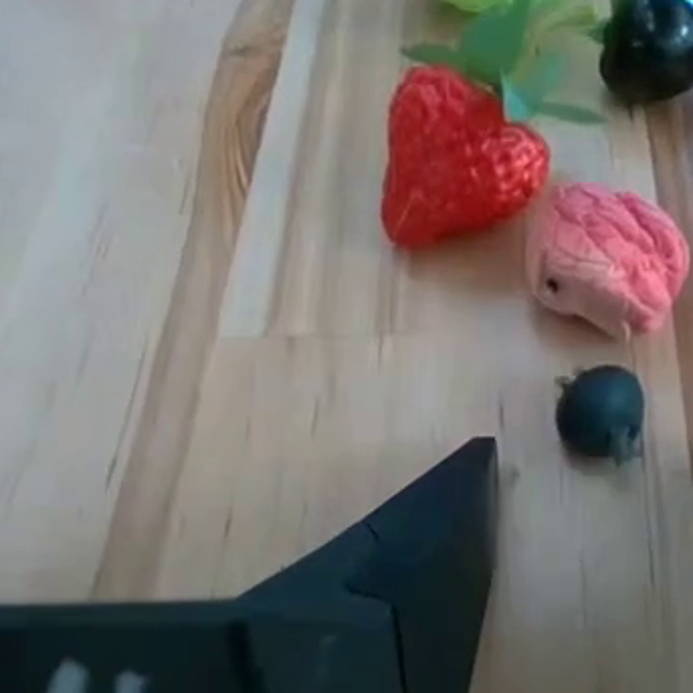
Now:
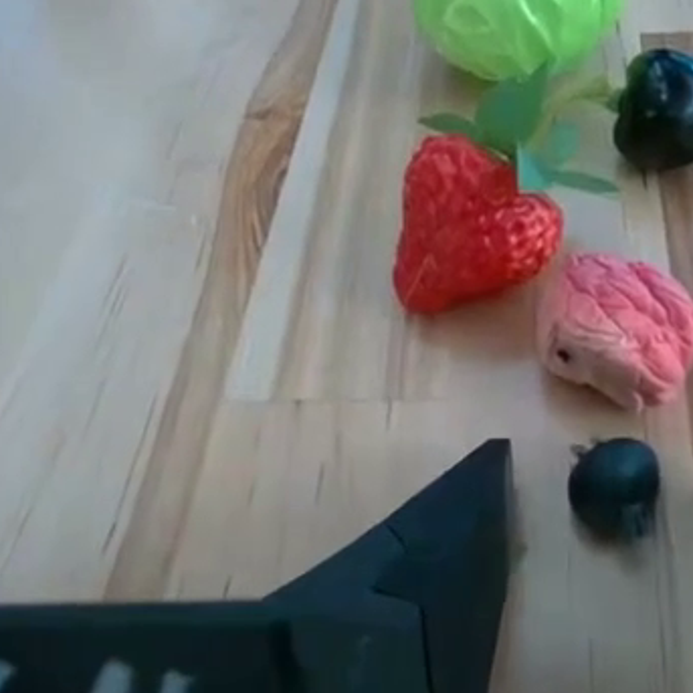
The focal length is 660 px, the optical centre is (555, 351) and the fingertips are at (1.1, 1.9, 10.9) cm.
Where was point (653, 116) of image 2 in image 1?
[639, 46]
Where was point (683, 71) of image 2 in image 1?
out of view
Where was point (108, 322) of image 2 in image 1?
[94, 267]
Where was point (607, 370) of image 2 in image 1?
[595, 300]
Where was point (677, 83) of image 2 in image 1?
[664, 12]
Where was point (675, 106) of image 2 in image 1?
[662, 35]
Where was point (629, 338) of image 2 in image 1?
[617, 267]
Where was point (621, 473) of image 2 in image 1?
[608, 404]
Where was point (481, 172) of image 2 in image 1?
[466, 102]
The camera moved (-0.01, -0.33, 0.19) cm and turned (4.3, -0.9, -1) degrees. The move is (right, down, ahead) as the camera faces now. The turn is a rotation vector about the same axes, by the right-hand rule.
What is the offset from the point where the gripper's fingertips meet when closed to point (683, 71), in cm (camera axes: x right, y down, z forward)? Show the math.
Match in image 1: out of view, so can't triangulate
Estimated depth ~ 14.0 cm
Right of the camera = (x - centre x) * depth / focal length = (683 - 555) * 14.0 / 660 = 2.7 cm
Down from the camera = (y - centre y) * depth / focal length = (71 - 351) * 14.0 / 660 = -5.9 cm
From the fingertips = (right, down, depth) - fingertips = (2.7, -5.9, 14.0) - (1.1, 1.9, 10.9) = (1.6, -7.8, 3.1) cm
Between the fingers? no
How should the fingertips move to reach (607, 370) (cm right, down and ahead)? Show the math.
Match in image 1: (595, 300)
Lens distortion: small
Corrected for the turn = (595, 300) rotated by (-4.3, 0.9, 1) degrees = (606, 350)
Parallax in y = 350 - 370 = -20 px
Pixels from centre = 350 - 351 = -1 px
Depth = (focal length * move down - pixels from centre * move ahead) / parallax = (660 * (-0.33) - (-1) * 0.19) / (-20) = (-217.8 - (-0.19)) / (-20) = -217.61 / (-20) = 10.9 cm
Right of the camera = (x - centre x) * depth / focal length = (607 - 555) * 10.9 / 660 = 0.9 cm
Down from the camera = (y - centre y) * depth / focal length = (370 - 351) * 10.9 / 660 = 0.3 cm
From the fingertips = (right, down, depth) - fingertips = (0.9, 0.3, 10.9) - (1.1, 1.9, 10.9) = (-0.2, -1.6, 0.0) cm
Between the fingers? maybe
